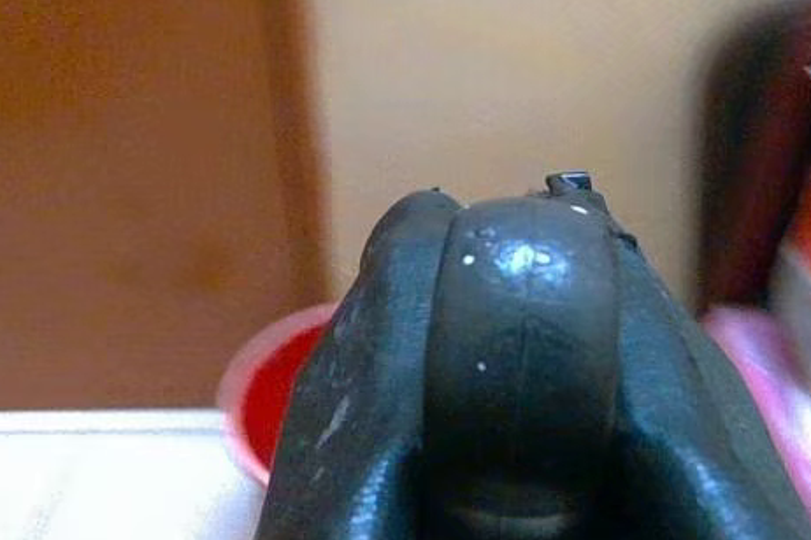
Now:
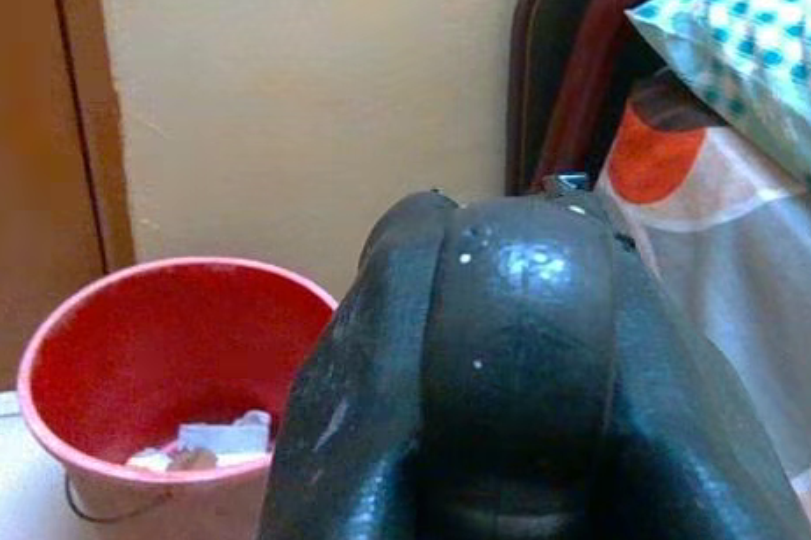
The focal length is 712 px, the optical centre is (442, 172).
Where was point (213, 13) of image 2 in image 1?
[402, 79]
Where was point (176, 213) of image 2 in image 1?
hidden
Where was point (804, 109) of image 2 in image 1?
out of view
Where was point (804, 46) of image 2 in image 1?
out of view
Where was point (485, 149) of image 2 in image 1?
[668, 215]
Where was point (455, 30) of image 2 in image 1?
[635, 93]
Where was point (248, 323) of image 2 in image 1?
hidden
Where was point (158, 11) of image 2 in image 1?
[356, 78]
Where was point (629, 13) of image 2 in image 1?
out of view
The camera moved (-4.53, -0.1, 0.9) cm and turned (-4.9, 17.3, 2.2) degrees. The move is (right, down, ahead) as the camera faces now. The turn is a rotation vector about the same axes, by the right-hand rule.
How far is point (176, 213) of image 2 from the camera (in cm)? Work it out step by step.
Match in image 1: hidden, so can't triangulate
Depth ≈ 79.9 cm
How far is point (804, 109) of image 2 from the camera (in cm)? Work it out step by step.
Match in image 1: out of view, so can't triangulate
Depth ≈ 49.7 cm
